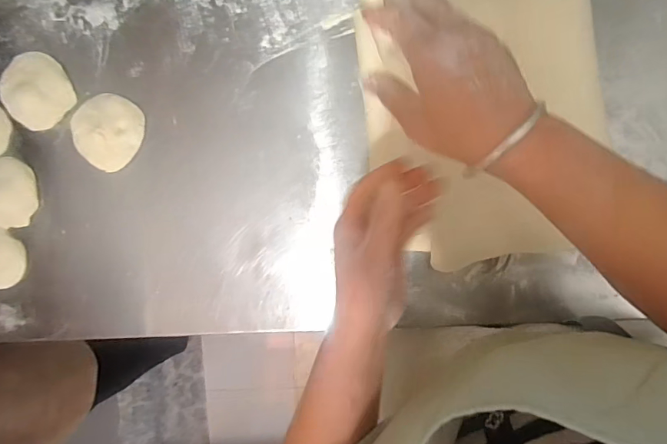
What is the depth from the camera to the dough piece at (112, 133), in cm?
53.3
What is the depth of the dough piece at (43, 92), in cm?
53.8
